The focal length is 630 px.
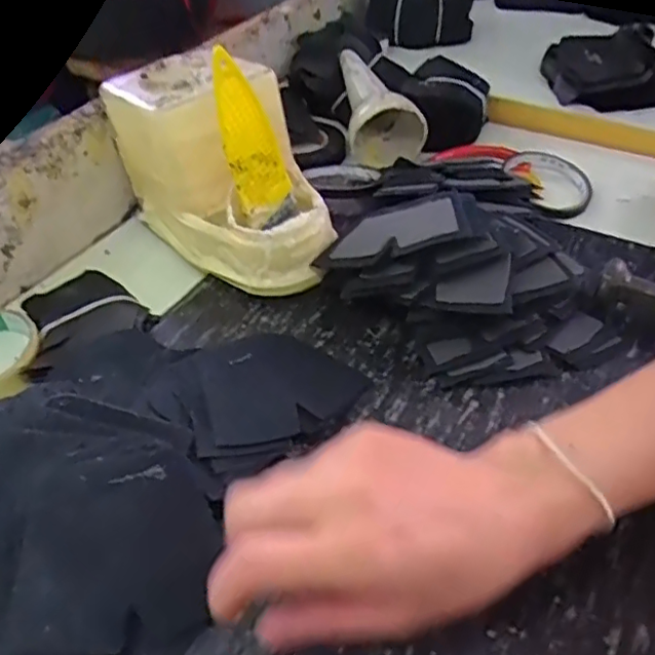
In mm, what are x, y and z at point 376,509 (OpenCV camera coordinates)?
(18, 67, 232)

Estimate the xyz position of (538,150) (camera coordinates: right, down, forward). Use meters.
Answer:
(0.195, -0.164, 0.581)

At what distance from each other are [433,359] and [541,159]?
0.281 m

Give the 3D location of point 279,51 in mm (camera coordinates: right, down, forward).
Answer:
(-49, -283, 646)

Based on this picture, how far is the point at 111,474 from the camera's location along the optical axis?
0.296 metres

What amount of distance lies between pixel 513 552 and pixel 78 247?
0.428 metres

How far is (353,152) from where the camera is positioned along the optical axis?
0.569 m

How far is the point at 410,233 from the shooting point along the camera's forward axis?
1.371 feet

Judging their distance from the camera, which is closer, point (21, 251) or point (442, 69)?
point (21, 251)

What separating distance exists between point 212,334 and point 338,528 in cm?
22.2

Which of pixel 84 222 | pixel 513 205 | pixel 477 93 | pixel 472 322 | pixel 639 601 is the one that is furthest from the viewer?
pixel 477 93

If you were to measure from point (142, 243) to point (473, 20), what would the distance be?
455mm

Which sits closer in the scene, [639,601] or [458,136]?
[639,601]

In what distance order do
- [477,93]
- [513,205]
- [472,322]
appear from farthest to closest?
1. [477,93]
2. [513,205]
3. [472,322]

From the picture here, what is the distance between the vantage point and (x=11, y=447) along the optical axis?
0.991ft

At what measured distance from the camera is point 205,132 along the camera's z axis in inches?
16.77

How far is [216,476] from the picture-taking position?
0.320 m

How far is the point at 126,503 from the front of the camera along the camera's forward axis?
29.0 centimetres

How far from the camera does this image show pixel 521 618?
284mm

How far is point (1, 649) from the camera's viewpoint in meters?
0.269

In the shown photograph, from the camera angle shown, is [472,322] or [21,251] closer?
[472,322]

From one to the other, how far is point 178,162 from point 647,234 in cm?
34.9

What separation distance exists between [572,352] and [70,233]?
0.394 metres
